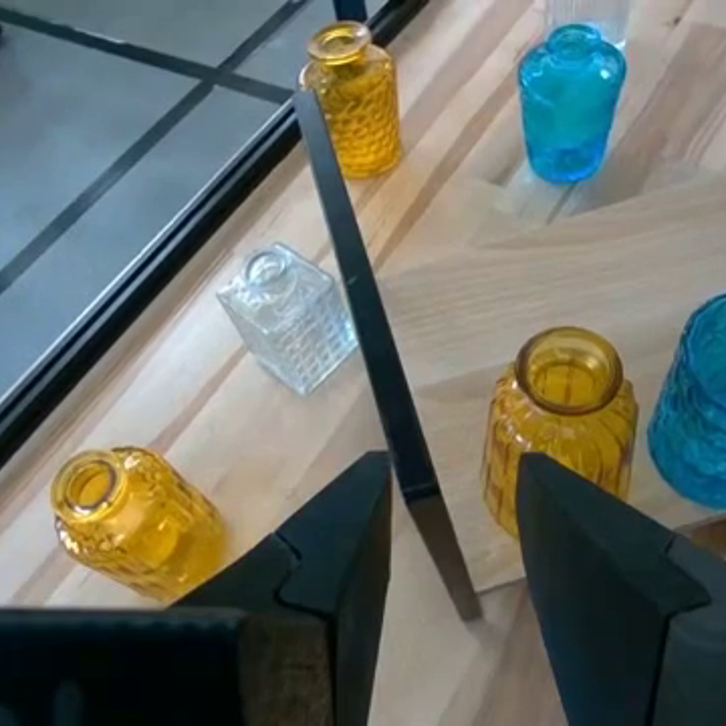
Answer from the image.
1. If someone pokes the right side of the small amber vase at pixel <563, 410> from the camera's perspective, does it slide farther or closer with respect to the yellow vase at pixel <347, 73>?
Closer.
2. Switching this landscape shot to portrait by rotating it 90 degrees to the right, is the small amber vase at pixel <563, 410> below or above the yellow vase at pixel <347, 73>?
Below.
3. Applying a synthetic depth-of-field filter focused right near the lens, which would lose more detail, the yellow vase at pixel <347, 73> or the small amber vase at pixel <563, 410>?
The yellow vase.
